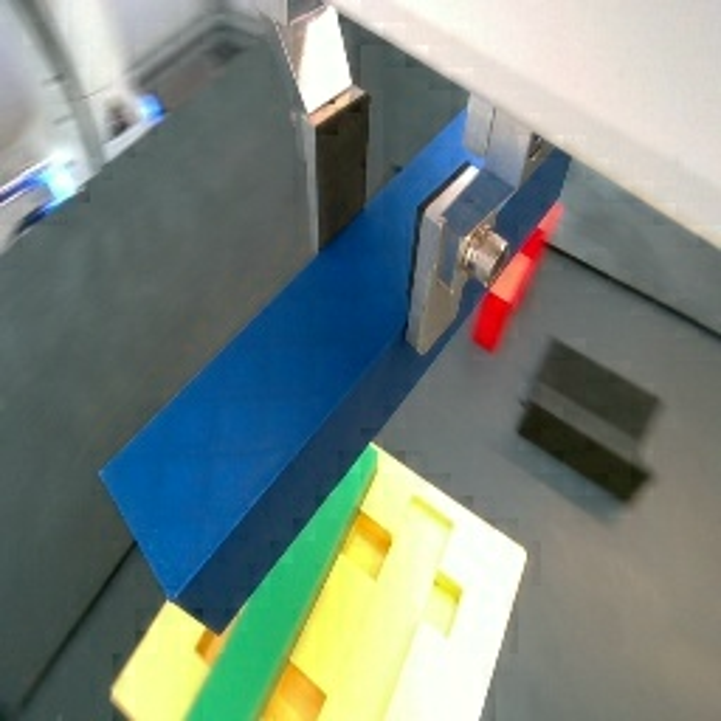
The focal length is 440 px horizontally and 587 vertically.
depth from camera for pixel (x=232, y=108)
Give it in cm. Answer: 48.4 cm, roughly.
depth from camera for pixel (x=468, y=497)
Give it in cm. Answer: 43.8 cm, roughly.
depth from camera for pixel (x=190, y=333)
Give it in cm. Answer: 44.8 cm, roughly.
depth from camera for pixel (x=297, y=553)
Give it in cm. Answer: 33.1 cm, roughly.
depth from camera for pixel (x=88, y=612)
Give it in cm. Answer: 38.4 cm, roughly.
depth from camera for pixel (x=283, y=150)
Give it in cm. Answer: 52.9 cm, roughly.
